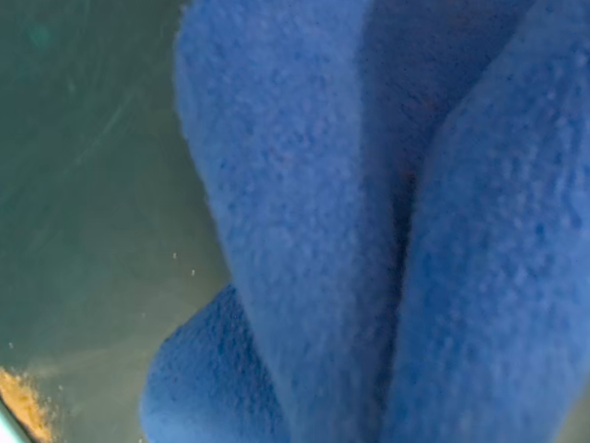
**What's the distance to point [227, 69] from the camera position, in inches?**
About 2.7 inches

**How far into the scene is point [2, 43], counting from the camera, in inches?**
About 9.4 inches

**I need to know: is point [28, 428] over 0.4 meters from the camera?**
No

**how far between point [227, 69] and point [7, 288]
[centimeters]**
About 21.2 centimeters

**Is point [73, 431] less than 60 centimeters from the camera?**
Yes

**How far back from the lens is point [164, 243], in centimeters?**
About 24.6 centimeters

